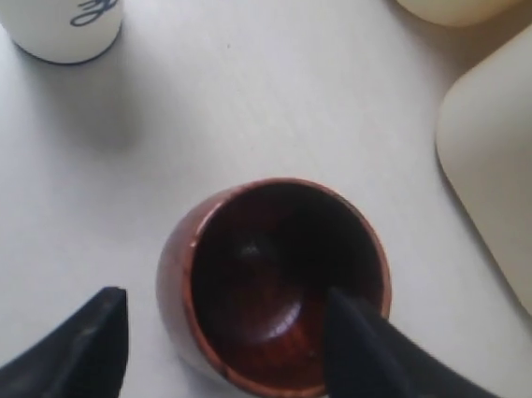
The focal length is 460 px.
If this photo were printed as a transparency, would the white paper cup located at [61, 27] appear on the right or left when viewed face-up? left
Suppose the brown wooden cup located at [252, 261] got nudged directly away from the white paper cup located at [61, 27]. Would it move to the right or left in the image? right
